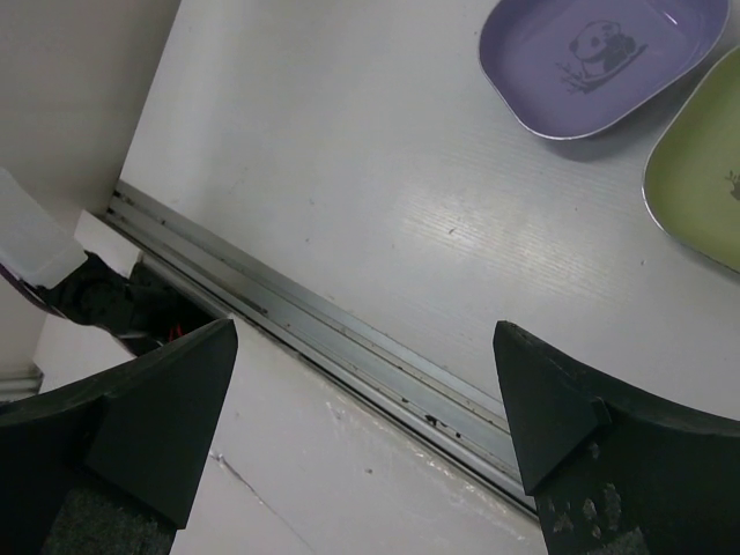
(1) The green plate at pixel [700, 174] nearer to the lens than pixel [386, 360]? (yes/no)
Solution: yes
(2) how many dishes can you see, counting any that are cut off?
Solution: there are two dishes in view.
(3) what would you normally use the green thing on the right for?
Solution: it's a dish, so it's normally used for holding or serving food.
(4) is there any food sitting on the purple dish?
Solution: no, there's no food on it, just a printed picture.
